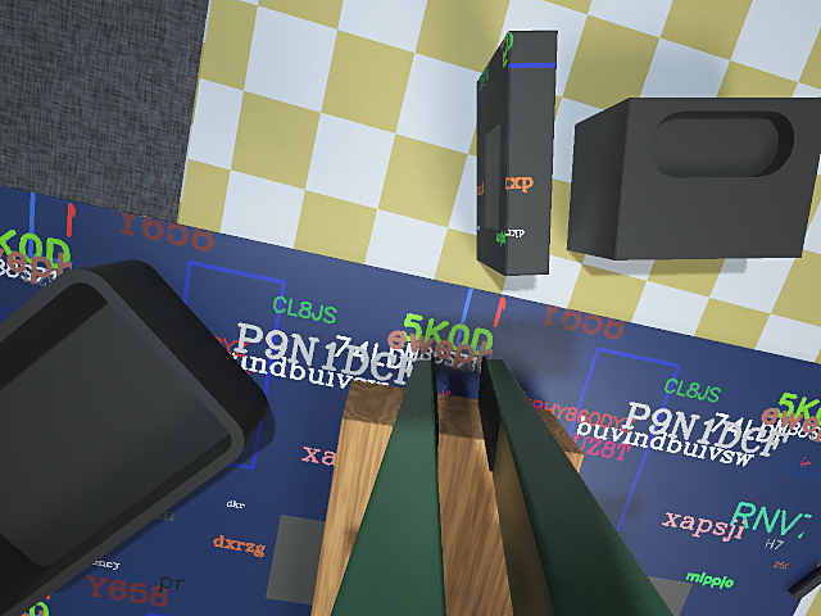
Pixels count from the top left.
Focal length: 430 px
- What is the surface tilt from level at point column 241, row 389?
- Roughly 90°
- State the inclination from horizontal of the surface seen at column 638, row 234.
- Roughly 0°
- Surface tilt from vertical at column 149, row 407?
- Roughly 90°
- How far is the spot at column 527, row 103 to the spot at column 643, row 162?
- Roughly 5.5 centimeters
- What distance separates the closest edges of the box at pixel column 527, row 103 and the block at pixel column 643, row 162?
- Roughly 3.1 centimeters
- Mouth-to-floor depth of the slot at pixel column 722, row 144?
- Roughly 0.7 centimeters
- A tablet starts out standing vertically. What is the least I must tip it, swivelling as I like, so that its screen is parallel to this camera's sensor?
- Roughly 77°
